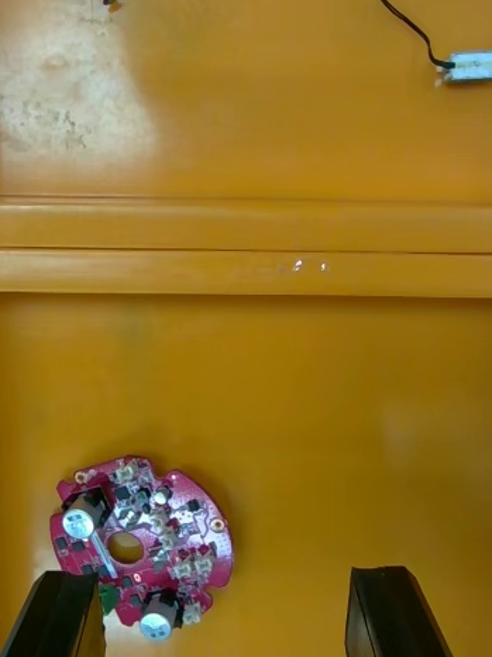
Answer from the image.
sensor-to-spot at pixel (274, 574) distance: 284mm.
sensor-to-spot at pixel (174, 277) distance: 191mm.
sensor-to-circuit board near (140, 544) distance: 272mm.
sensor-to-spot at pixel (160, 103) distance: 241mm.
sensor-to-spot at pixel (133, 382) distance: 264mm.
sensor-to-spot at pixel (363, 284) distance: 193mm.
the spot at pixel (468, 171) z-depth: 250mm.
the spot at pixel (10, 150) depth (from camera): 243mm.
